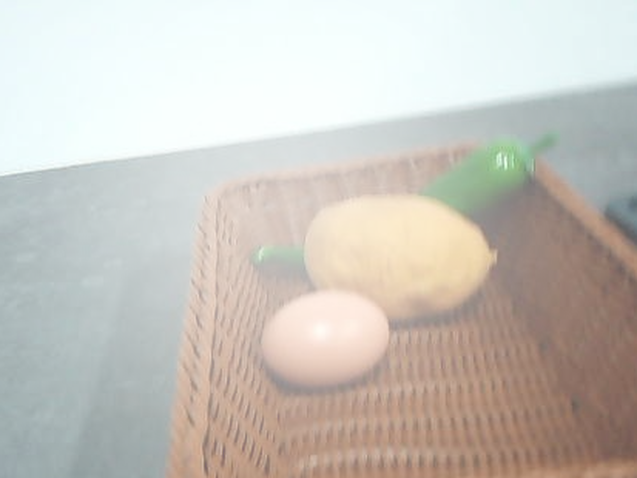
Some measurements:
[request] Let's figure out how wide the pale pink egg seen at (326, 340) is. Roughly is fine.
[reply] The real width of the pale pink egg seen at (326, 340) is roughly 58 mm.
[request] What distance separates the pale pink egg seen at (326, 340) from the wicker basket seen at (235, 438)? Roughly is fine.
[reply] distance from the pale pink egg seen at (326, 340) to the wicker basket seen at (235, 438) is roughly 67 mm
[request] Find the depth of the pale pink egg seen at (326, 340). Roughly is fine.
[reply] Seen from the camera, the pale pink egg seen at (326, 340) lies at a depth of 308 mm.
